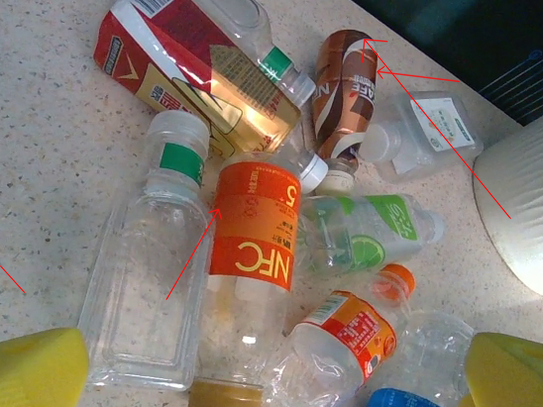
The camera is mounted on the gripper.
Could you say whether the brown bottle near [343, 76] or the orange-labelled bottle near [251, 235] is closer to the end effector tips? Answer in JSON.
{"estimate": "orange-labelled bottle"}

